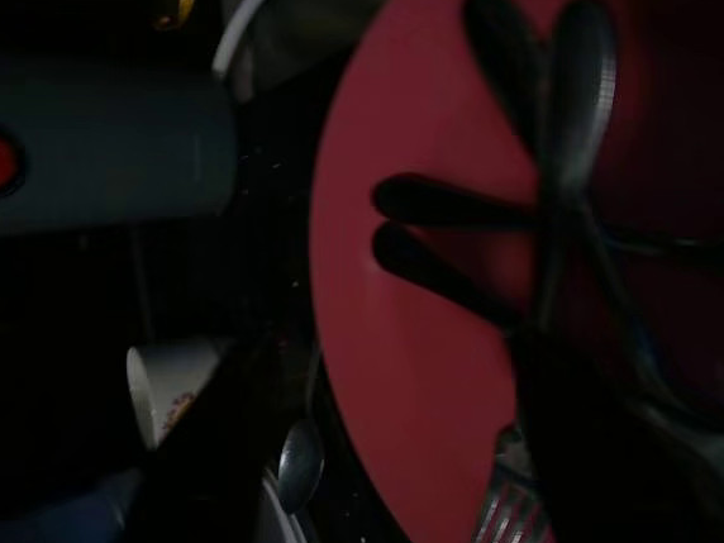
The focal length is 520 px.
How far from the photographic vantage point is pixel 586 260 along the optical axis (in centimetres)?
12.7

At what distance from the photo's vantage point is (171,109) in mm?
320

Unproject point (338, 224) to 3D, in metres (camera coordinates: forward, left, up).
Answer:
(0.211, 0.010, 0.019)

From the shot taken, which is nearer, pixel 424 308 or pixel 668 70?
pixel 668 70

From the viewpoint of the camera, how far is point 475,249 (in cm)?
17.7

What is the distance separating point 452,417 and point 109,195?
252 millimetres

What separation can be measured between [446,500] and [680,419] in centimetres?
11.1

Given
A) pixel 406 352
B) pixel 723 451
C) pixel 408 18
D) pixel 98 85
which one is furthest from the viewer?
pixel 98 85

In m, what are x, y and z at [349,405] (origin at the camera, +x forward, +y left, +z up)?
(0.218, 0.005, -0.057)

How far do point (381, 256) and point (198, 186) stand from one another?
19.6 cm

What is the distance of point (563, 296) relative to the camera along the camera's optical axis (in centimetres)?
13.2

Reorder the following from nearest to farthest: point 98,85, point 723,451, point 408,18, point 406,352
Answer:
point 723,451
point 408,18
point 406,352
point 98,85

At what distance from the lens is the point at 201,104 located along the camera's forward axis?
1.085ft

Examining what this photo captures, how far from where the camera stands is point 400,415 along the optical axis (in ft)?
0.70

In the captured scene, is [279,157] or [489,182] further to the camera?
[279,157]

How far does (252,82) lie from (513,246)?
0.25m

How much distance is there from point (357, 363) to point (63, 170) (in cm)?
20.9

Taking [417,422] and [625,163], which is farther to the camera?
[417,422]

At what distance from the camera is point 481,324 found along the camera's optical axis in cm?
18.5

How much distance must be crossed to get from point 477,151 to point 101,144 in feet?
0.77

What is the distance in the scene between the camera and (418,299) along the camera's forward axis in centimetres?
20.7

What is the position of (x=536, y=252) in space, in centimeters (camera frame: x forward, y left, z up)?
(13.4, -4.5, 0.5)

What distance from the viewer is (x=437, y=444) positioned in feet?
0.68
